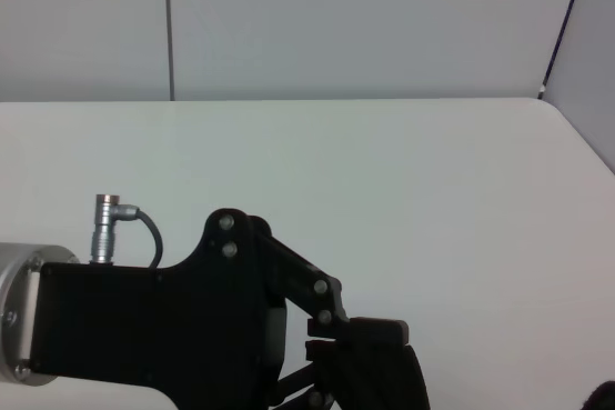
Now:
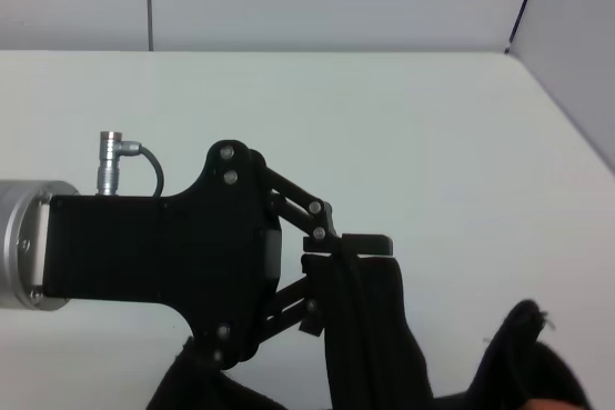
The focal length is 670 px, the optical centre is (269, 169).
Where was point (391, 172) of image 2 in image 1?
[418, 225]
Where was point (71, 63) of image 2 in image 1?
[90, 114]
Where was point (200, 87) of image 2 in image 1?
[219, 136]
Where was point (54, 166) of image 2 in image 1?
[67, 220]
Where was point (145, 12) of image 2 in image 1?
[165, 62]
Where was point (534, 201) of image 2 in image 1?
[575, 256]
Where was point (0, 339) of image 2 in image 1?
[0, 408]
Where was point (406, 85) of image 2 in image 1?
[434, 132]
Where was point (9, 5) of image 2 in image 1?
[29, 57]
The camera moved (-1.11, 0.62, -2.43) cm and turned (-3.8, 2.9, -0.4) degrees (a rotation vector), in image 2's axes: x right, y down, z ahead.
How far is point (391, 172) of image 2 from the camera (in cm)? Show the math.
In image 1: (418, 225)
Lens distortion: small
Without the rotation = (418, 225) rotated by (3.8, -2.9, 0.4) degrees = (382, 181)
Shift in x = 382 − 391 = -9 px, too small to triangulate
Estimated depth ≈ 57.1 cm
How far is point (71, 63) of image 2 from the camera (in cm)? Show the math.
In image 1: (90, 114)
Lens distortion: small
Without the rotation = (90, 114) rotated by (3.8, -2.9, 0.4) degrees = (52, 66)
Shift in x = 52 − 71 = -19 px
Pixels from centre = 52 − 269 = -217 px
Depth = (focal length × move right − pixels from centre × move ahead) ÷ shift = (670 × (-1.11) − (-217) × (-2.43)) ÷ (-19) = (-743.7 − 527.31) ÷ (-19) = -1271.01 ÷ (-19) = 66.9 cm
